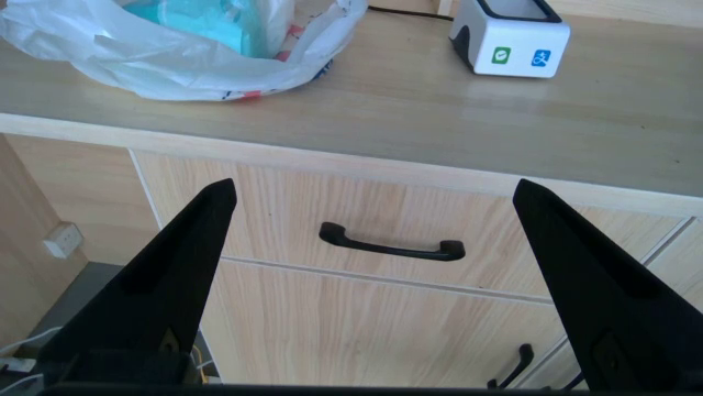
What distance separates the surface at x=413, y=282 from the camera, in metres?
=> 0.347 metres.
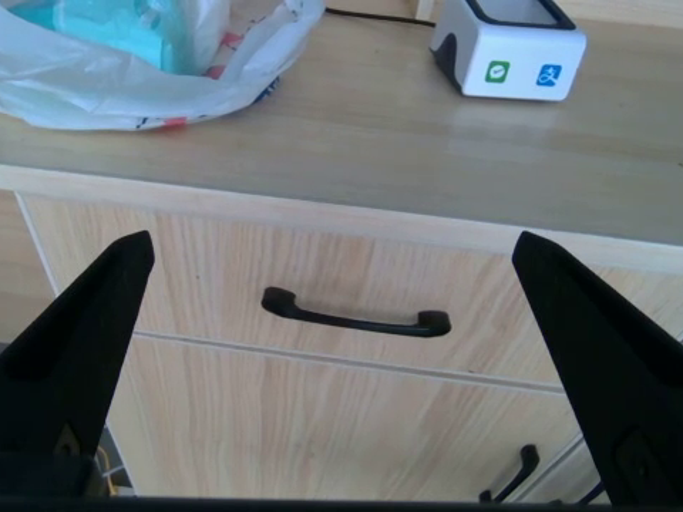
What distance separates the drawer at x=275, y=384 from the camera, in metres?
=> 0.376 metres.
